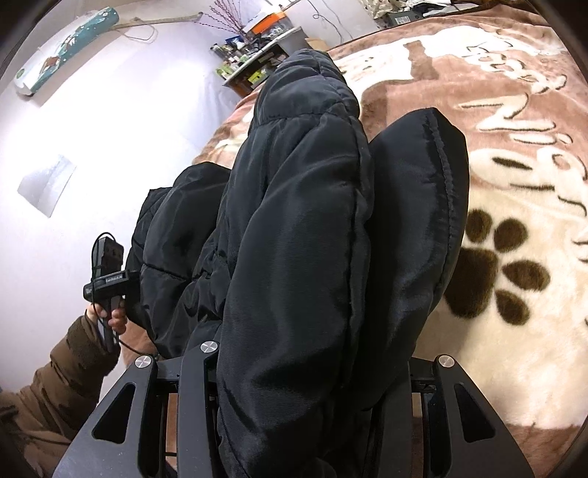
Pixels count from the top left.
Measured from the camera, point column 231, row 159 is 58.1 cm away.
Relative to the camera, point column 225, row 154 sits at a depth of 66.0 cm.
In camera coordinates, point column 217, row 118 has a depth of 162.8 cm.
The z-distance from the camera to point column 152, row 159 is 129.0 cm.
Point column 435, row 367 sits 6.4 cm from the camera.
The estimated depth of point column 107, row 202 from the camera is 109.2 cm.
